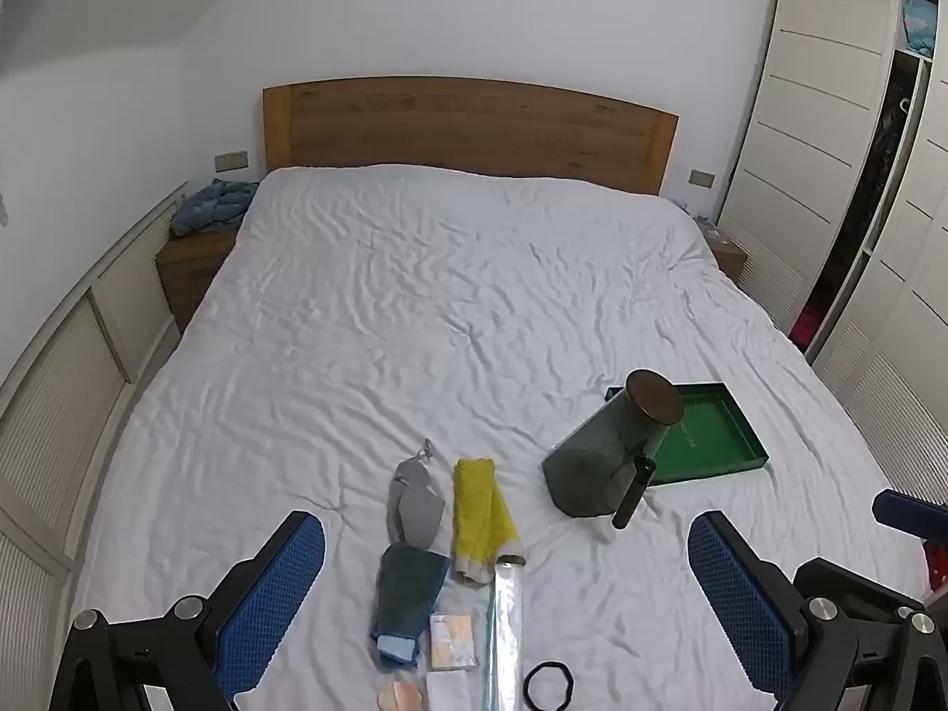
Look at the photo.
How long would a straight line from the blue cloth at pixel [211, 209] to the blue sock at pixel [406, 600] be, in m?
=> 1.693 m
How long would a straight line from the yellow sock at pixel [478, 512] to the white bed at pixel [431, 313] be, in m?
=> 0.502 m
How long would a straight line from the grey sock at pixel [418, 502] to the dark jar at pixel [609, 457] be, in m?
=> 0.280 m
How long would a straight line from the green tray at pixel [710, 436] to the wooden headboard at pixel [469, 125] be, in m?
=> 1.472 m
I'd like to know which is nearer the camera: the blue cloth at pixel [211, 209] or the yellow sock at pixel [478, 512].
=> the yellow sock
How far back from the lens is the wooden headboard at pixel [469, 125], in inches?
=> 59.7 in
